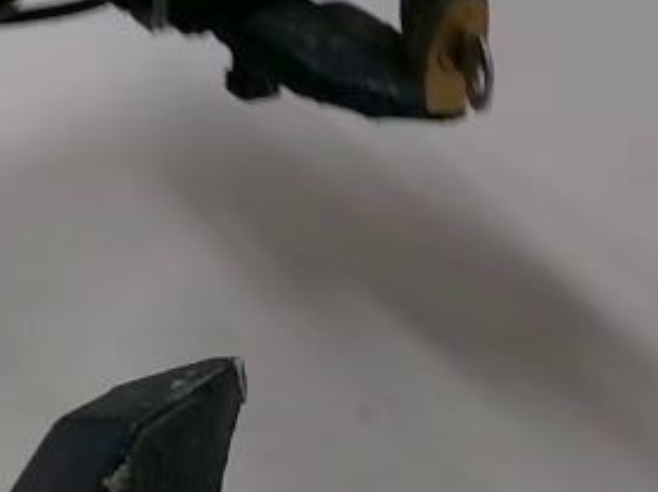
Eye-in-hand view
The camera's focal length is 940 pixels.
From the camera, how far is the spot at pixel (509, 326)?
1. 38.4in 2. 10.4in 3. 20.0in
2
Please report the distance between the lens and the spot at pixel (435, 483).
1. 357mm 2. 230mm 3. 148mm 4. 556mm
2
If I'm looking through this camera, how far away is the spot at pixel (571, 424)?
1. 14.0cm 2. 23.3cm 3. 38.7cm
2
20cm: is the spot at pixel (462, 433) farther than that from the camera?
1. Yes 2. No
1
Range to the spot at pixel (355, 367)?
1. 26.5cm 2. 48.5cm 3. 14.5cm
1
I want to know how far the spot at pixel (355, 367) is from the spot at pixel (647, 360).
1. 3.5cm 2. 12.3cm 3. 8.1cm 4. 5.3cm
3
